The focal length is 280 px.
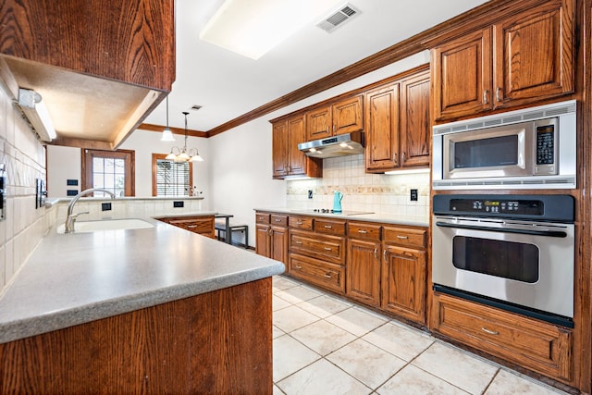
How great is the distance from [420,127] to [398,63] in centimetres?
88

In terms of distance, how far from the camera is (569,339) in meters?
1.63

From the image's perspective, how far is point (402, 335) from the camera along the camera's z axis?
231 cm

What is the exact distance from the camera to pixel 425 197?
2875 mm

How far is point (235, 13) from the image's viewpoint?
2.28m

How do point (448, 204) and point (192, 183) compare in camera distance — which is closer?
point (448, 204)

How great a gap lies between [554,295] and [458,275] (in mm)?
526

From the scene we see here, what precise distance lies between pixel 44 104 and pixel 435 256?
8.09ft

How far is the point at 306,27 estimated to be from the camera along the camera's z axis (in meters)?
2.56

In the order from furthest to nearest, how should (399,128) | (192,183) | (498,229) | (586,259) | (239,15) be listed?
(192,183)
(399,128)
(239,15)
(498,229)
(586,259)

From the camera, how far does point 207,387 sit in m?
0.83

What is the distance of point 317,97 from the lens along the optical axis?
3979 millimetres

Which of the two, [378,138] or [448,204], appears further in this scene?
[378,138]

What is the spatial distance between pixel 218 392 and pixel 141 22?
1.05 metres

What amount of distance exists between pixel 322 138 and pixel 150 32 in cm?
292

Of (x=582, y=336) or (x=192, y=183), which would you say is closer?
(x=582, y=336)

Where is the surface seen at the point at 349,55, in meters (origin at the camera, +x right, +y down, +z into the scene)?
(0.59, -1.57, 3.11)

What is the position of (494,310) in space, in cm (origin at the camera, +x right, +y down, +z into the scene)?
(135, 77, 190)

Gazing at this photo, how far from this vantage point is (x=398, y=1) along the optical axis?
2.22m

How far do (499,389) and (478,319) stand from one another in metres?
0.42

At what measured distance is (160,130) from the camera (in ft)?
20.9

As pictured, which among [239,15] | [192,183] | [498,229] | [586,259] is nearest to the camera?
[586,259]

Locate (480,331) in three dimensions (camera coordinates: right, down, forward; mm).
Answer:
(1284, 933, 1953)
